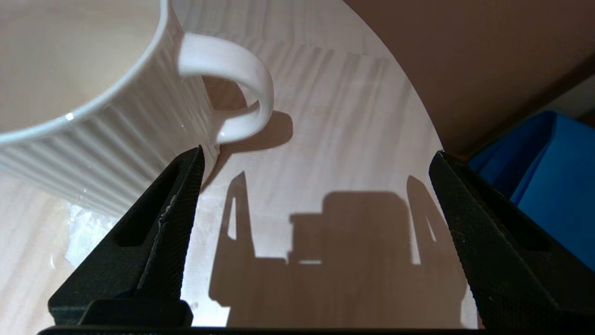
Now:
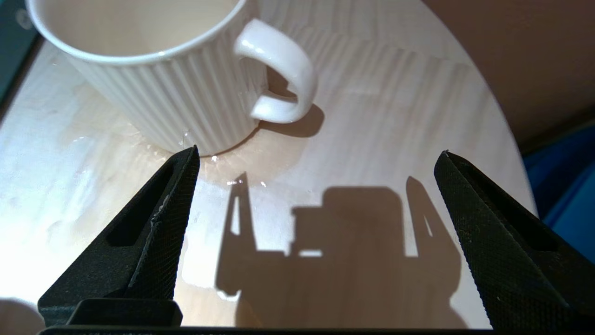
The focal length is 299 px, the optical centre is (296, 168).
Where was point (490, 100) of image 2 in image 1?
[412, 93]
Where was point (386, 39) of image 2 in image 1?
[303, 39]
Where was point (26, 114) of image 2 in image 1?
out of view
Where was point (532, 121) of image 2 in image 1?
[487, 112]
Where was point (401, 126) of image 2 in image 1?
[318, 128]
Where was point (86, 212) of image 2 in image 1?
out of view
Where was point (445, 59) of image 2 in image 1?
[365, 55]
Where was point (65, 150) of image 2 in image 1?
out of view
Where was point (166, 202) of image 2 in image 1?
on the gripper
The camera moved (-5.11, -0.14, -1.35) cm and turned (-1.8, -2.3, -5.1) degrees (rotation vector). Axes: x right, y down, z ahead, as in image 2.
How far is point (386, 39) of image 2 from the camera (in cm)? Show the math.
In image 1: (303, 39)
Lens distortion: small
Corrected for the turn = (303, 39) rotated by (1.8, 2.3, 5.1) degrees = (327, 29)
Disparity in x = 327 − 386 = -59 px
Pixels from centre = 327 − 296 = 31 px
Depth = (focal length × move right − pixels from centre × move ahead) ÷ disparity = (299 × (-5.11) − 31 × (-1.35)) ÷ (-59) = (-1527.89 − (-41.85)) ÷ (-59) = -1486.04 ÷ (-59) = 25.2 cm
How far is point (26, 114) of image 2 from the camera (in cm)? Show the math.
In image 1: out of view, so can't triangulate
Depth by eye ≈ 21.0 cm
